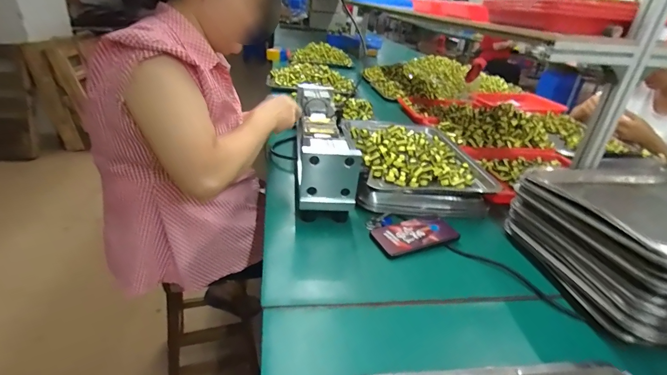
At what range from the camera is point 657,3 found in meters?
0.558

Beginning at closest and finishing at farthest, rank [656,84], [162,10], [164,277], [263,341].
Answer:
1. [263,341]
2. [162,10]
3. [164,277]
4. [656,84]

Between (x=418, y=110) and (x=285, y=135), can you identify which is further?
(x=418, y=110)

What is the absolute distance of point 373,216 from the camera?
0.695m

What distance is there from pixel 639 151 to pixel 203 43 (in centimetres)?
137.7

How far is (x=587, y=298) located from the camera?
1.691 feet

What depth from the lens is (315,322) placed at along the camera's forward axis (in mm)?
456

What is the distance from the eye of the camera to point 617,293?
471 mm

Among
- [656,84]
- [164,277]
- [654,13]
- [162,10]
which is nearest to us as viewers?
[654,13]

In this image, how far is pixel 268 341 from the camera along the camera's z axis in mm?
418

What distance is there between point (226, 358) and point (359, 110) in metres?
0.937

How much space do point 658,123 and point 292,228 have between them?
57.71 inches

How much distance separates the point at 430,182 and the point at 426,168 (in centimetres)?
3.2

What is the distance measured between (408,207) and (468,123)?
21.16 inches

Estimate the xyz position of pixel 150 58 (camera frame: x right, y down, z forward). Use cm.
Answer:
(-30.3, -21.3, 58.1)

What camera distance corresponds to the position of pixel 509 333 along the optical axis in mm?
475

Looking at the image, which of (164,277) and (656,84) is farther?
(656,84)

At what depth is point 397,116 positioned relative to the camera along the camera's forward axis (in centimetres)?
153.6

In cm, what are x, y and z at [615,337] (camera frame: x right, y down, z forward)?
(39.6, 21.1, 49.5)

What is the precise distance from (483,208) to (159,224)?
69.4cm

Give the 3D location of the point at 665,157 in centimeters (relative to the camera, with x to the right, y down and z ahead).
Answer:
(111.6, -10.1, 118.1)

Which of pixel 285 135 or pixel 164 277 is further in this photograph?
pixel 285 135

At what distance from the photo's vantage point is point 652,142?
1.186 metres
